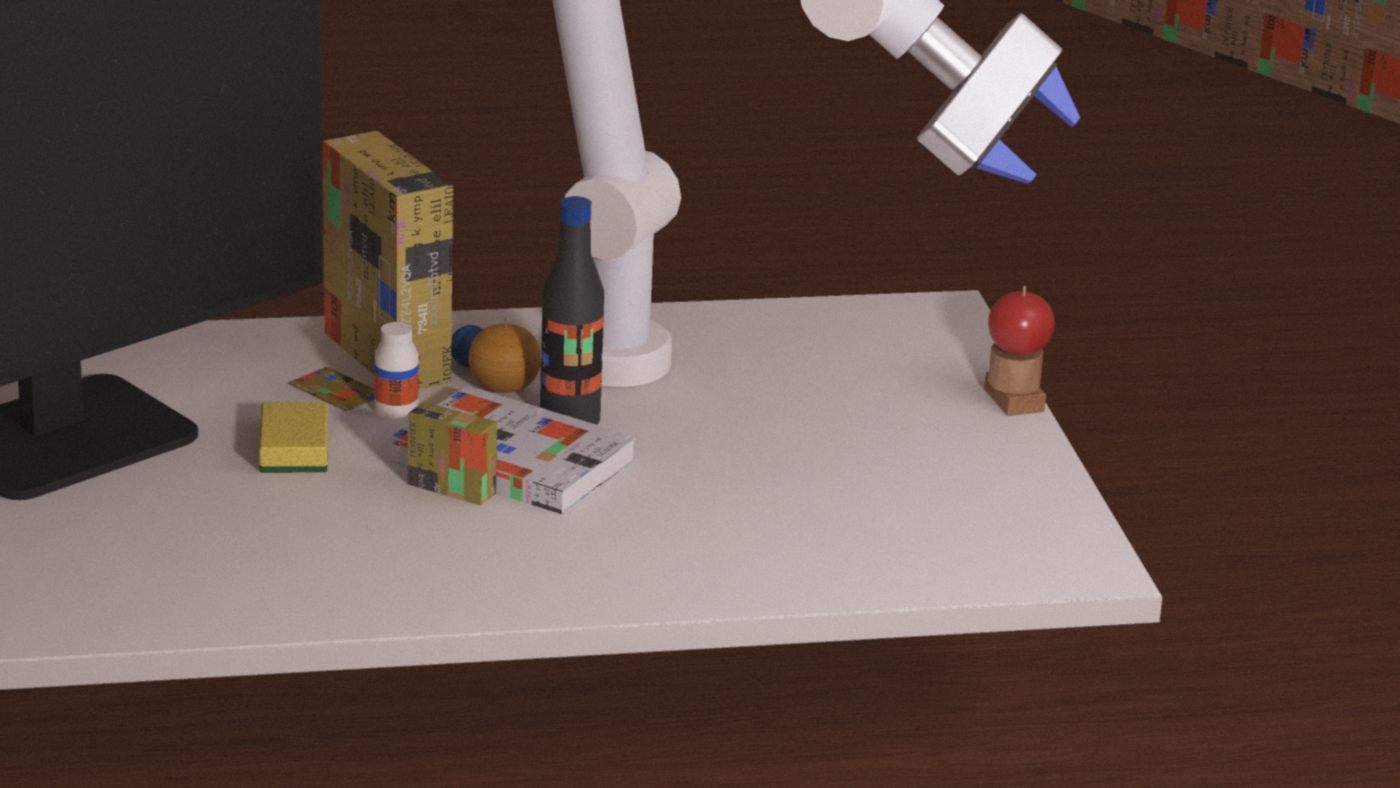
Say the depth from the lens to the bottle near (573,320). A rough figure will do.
In this image, the depth of the bottle near (573,320) is roughly 3.3 m.
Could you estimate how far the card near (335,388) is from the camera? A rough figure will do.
Seen from the camera, the card near (335,388) lies at a depth of 3.4 m.
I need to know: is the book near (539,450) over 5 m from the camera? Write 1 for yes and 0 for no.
0
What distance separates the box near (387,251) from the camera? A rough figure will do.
The range from the camera to the box near (387,251) is 3.3 m.
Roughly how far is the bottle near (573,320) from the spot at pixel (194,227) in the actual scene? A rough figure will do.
The spot at pixel (194,227) lies at a distance from the bottle near (573,320) of about 0.4 m.
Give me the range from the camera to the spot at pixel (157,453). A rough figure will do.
Measured from the camera, the spot at pixel (157,453) is 3.2 m away.
